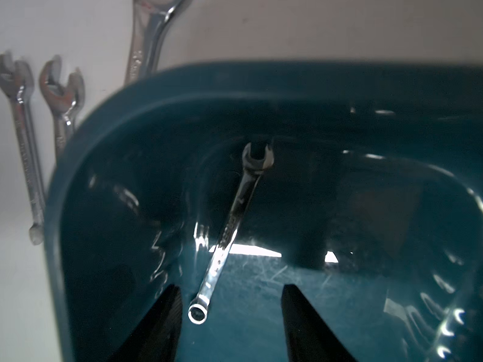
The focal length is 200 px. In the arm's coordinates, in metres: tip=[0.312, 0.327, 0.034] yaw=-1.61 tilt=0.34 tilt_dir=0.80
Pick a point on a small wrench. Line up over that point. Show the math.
Small wrench: pixel (254, 166)
Where the gripper would land: (241, 262)
Offset right in the image ≈ 0.006 m
Offset up in the image ≈ 0.053 m
Image right, in the arm's axes = (cos(yaw), sin(yaw)) = (cos(-1.61), sin(-1.61)) = (-0.039, -0.999)
Image up, in the arm's axes = (-sin(yaw), cos(yaw)) = (0.999, -0.039)
Move = offset right × image right + offset up × image up = 0.006 × (-0.039, -0.999) + 0.053 × (0.999, -0.039) = (0.053, -0.008) m
Goal = tip + move = (0.312, 0.327) + (0.053, -0.008) = (0.365, 0.319) m
Length of the move = √(0.053² + (-0.008)²) = 0.054 m
Lined up before the move (within 0.02 m)? 0.054 ≥ 0.02, so no
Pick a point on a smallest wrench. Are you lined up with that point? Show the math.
Smallest wrench: pixel (63, 98)
Where the gripper would land: (241, 262)
Offset right in the image ≈ -0.110 m
Offset up in the image ≈ 0.086 m
Image right, in the arm's axes = (cos(yaw), sin(yaw)) = (cos(-1.61), sin(-1.61)) = (-0.039, -0.999)
Image up, in the arm's axes = (-sin(yaw), cos(yaw)) = (0.999, -0.039)
Move = offset right × image right + offset up × image up = -0.110 × (-0.039, -0.999) + 0.086 × (0.999, -0.039) = (0.090, 0.107) m
Goal = tip + move = (0.312, 0.327) + (0.090, 0.107) = (0.402, 0.434) m
Length of the move = √(0.090² + 0.107²) = 0.140 m
Lined up (within 0.02 m)? 0.140 ≥ 0.02, so no
